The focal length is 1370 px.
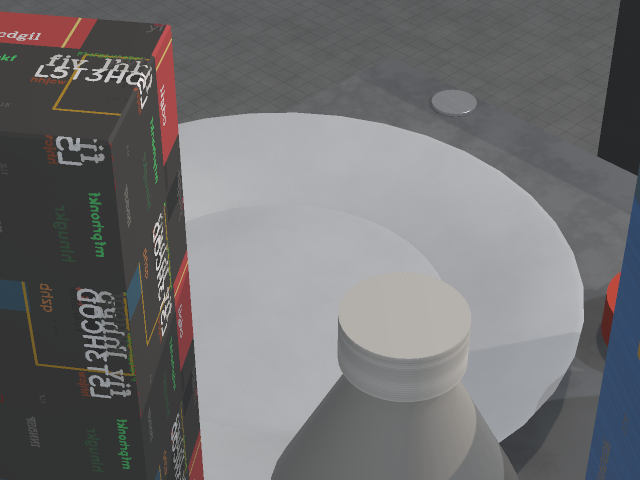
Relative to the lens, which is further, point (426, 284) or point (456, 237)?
point (456, 237)

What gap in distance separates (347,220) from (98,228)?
0.33 m

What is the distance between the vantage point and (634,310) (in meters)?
0.42

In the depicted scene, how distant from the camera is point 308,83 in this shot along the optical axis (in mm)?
2364

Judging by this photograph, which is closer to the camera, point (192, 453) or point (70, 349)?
point (70, 349)

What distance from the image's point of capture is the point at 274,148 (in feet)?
2.24

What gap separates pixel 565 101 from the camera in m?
2.32

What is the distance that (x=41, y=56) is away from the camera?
0.35m

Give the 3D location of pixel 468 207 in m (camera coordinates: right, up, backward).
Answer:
(0.070, 0.015, -0.645)

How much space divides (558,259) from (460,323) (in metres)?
0.31

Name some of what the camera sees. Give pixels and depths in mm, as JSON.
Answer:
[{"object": "coin", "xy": [454, 103], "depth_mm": 742}]

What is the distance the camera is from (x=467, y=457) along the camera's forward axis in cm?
31.8

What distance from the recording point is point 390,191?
663 mm

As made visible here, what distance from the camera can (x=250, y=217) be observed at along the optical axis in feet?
2.15

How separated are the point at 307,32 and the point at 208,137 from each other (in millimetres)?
1852

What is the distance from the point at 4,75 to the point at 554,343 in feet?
0.96

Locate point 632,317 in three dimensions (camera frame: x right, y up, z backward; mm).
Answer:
(97, -24, -425)

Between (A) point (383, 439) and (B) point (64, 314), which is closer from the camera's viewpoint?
(A) point (383, 439)
